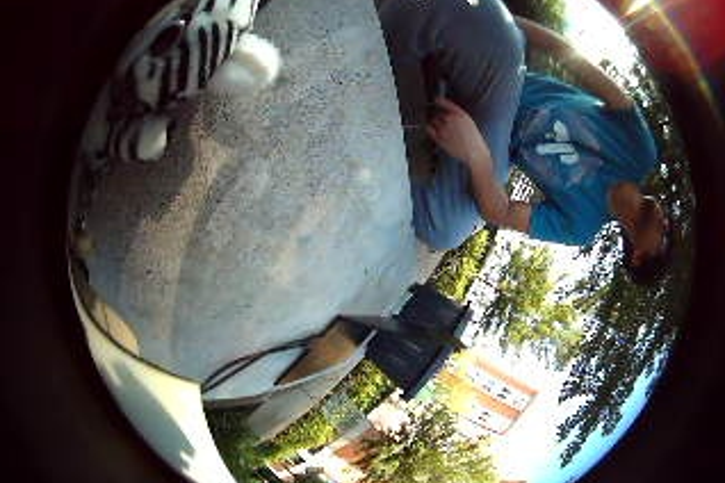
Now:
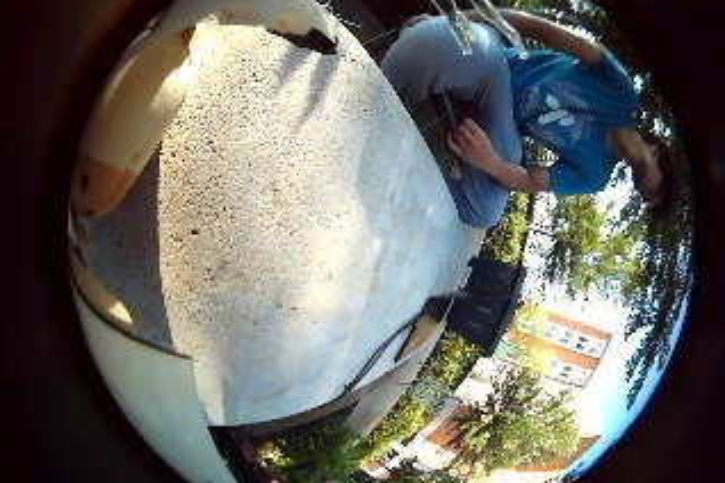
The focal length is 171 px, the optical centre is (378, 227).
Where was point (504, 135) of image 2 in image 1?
[496, 146]
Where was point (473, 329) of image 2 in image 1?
[396, 364]
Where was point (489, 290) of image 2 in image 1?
[425, 326]
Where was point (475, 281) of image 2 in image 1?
[411, 311]
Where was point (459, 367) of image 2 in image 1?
[377, 392]
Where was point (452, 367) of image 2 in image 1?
[370, 390]
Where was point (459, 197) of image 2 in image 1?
[420, 203]
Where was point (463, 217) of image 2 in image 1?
[418, 228]
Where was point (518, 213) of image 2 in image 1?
[471, 258]
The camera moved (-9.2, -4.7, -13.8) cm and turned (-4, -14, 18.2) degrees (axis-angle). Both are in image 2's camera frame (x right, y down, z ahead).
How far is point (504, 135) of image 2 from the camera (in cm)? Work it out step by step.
Same point in image 1: (496, 146)
Lens distortion: too large to triangulate
Depth by eye ≈ 41.6 cm
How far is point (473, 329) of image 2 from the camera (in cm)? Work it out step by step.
Same point in image 1: (396, 364)
Lens distortion: too large to triangulate
Depth by eye ≈ 72.0 cm
